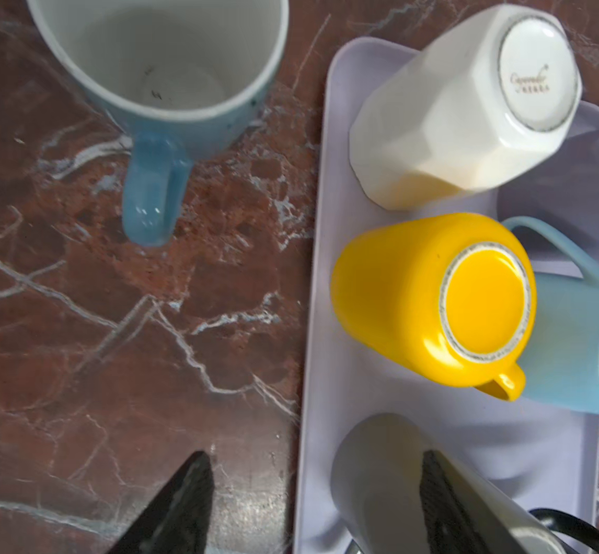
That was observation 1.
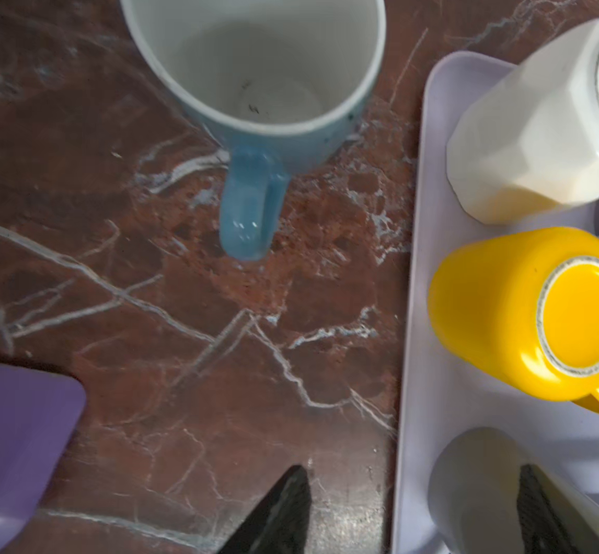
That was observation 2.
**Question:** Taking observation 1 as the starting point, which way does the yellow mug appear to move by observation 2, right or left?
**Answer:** Right

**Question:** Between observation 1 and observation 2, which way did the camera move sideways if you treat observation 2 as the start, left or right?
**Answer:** Right

